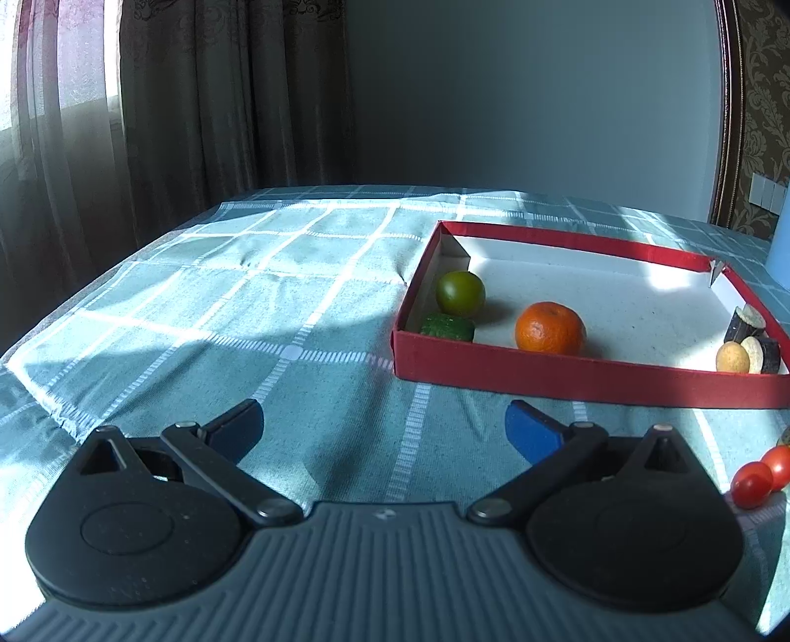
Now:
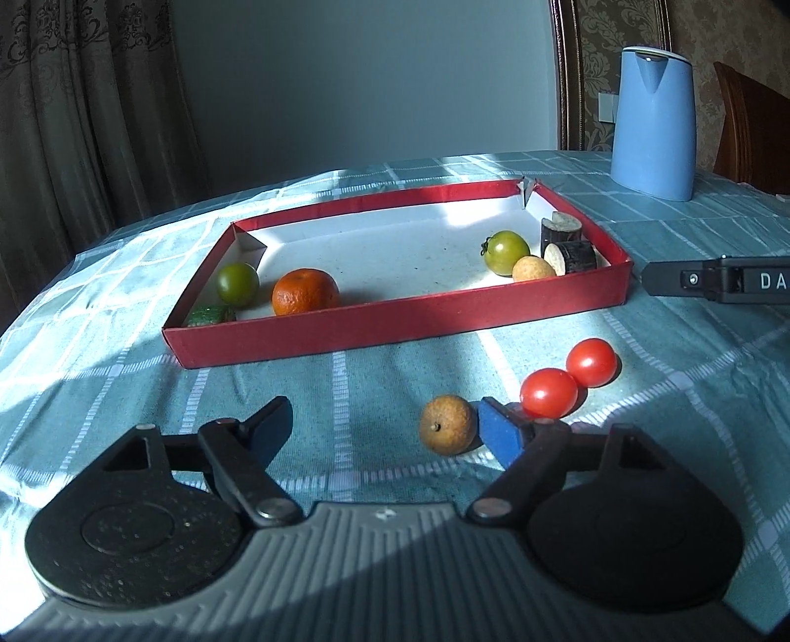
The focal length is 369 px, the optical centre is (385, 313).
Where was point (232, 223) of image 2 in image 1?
[439, 223]
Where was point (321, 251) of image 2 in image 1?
[535, 280]
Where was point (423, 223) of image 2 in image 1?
[628, 278]
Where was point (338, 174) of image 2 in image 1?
[521, 196]
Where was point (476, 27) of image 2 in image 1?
[649, 76]
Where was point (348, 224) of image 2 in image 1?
[558, 259]
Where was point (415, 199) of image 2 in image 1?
[624, 251]
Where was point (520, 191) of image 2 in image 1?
[710, 270]
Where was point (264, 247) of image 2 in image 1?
[468, 257]
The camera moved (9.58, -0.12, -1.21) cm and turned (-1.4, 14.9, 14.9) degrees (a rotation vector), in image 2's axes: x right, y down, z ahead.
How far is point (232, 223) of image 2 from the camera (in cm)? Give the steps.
In image 1: (439, 223)
Lens distortion: too large to triangulate
Depth ≈ 34.9 cm
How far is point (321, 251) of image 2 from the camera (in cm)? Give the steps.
In image 1: (535, 280)
Lens distortion: too large to triangulate
Depth ≈ 33.5 cm
